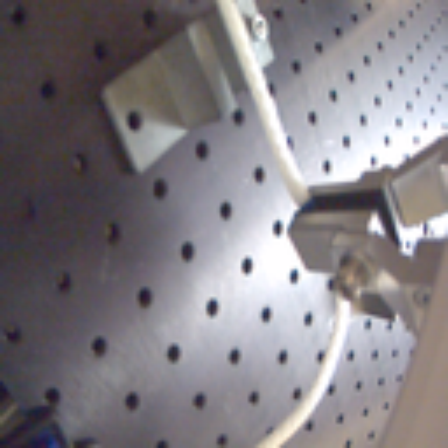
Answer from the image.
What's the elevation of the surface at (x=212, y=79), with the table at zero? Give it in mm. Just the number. 28
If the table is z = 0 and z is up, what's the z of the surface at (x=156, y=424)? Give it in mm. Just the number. 0
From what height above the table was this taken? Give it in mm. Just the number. 138
